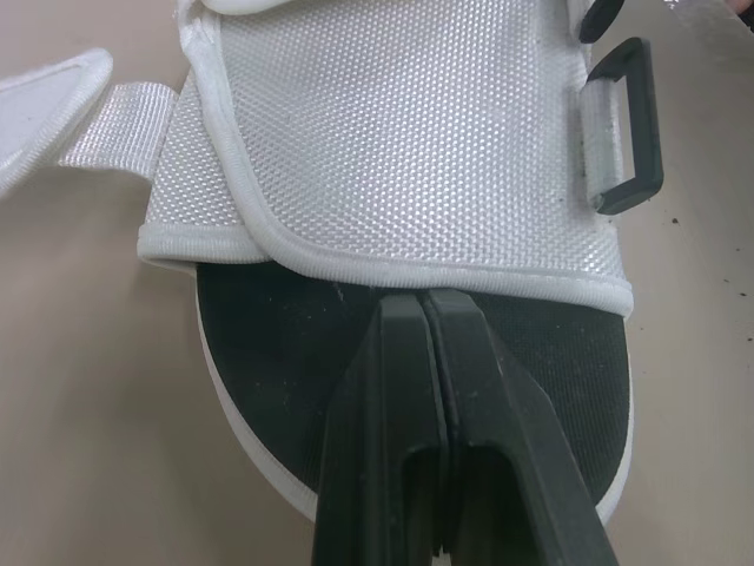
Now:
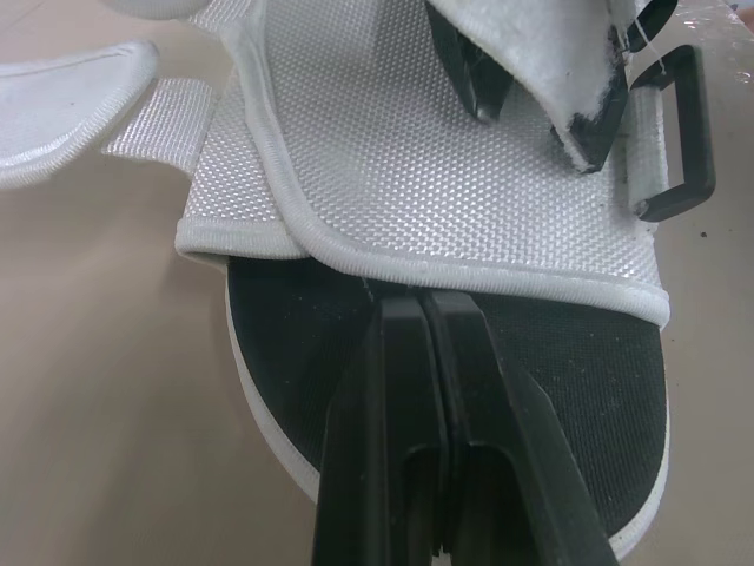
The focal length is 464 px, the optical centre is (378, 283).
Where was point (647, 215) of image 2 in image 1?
[603, 209]
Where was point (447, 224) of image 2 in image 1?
[406, 226]
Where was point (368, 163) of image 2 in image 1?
[327, 163]
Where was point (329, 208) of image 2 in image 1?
[289, 211]
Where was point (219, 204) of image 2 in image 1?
[180, 209]
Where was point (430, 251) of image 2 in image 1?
[391, 253]
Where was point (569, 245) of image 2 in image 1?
[527, 243]
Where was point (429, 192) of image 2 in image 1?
[388, 194]
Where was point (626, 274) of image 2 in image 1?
[586, 267]
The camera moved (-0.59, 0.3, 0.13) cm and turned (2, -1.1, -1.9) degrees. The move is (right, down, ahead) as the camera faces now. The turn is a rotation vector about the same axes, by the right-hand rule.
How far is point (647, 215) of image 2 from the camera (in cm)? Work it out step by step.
Same point in image 1: (603, 209)
Lens distortion: small
Without the rotation = (603, 209) rotated by (-2, 1.1, 1.9) degrees = (615, 233)
Disparity in x = 615 - 647 = -32 px
Pixels from centre = 615 - 378 = 237 px
Depth = (focal length * move right - pixels from centre * move ahead) / disparity = (464 * (-0.59) - 237 * 0.13) / (-32) = (-273.76 - 30.81) / (-32) = -304.57 / (-32) = 9.5 cm
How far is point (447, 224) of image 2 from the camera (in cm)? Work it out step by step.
Same point in image 1: (406, 226)
Lens distortion: small
Without the rotation = (406, 226) rotated by (-2, 1.1, 1.9) degrees = (416, 243)
Disparity in x = 416 - 447 = -31 px
Pixels from centre = 416 - 378 = 38 px
Depth = (focal length * move right - pixels from centre * move ahead) / disparity = (464 * (-0.59) - 38 * 0.13) / (-31) = (-273.76 - 4.94) / (-31) = -278.7 / (-31) = 9.0 cm
